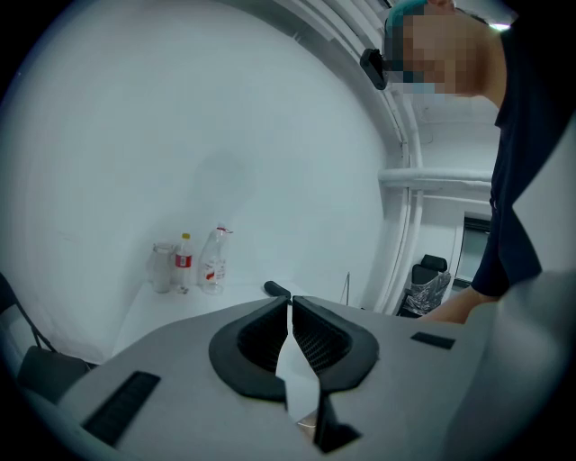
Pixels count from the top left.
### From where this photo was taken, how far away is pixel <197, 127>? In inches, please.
approximately 17.4 in

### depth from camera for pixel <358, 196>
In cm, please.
approximately 130.5 cm

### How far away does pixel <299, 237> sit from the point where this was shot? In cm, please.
approximately 89.0 cm

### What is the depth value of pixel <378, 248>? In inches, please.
approximately 74.4 in

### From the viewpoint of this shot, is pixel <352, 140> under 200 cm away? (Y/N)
Y

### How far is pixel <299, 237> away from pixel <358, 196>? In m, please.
approximately 0.871 m

